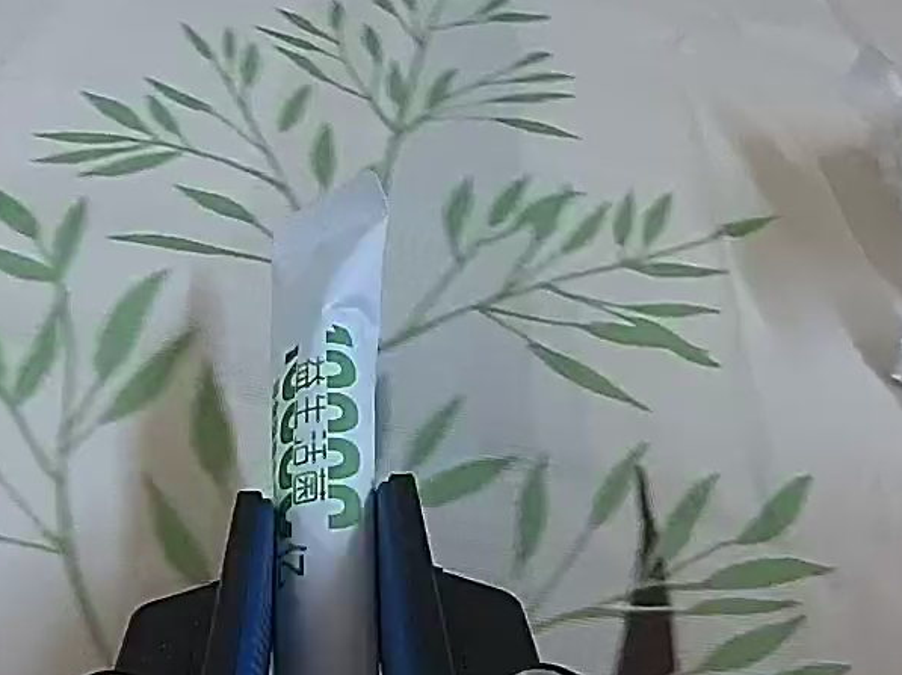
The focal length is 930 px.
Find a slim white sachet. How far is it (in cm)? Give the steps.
Position in the image: (327, 467)
Edge pixels: (268, 478), (375, 478)
Size in the image = 375 - 268 = 107 px
Physical size ~ 1.4 cm
Depth = focal length * physical size / size in the image = 930 * 1.4 / 107 = 12.2 cm
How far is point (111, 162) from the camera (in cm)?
21.0
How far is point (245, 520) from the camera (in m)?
0.111
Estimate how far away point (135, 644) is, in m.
0.092
